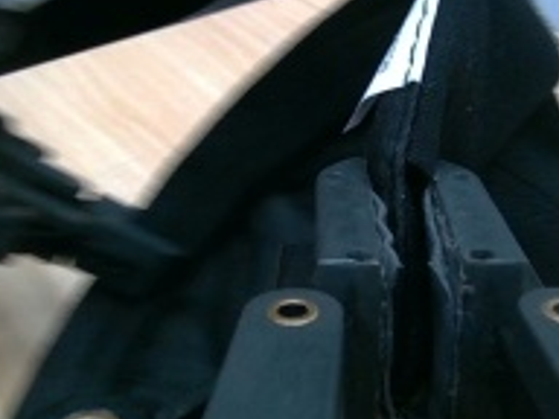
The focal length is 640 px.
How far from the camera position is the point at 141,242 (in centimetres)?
24.3

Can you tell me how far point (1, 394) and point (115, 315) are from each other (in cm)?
5.9

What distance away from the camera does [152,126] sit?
41.1cm

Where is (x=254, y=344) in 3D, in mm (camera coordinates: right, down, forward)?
(-2, 14, 66)

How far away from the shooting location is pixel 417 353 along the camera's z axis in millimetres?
90

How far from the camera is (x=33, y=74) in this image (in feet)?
1.511

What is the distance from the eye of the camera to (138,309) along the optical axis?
0.833 ft

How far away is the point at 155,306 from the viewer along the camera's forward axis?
0.252 m

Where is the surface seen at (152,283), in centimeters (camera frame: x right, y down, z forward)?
(-4.7, 2.8, 24.9)

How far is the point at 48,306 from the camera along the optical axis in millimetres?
301

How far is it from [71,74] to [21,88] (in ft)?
0.112

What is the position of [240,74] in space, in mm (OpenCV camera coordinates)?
(-27, -98, 458)

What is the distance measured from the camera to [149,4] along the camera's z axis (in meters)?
1.044

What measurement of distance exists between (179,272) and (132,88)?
233 millimetres

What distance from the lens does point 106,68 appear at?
467mm
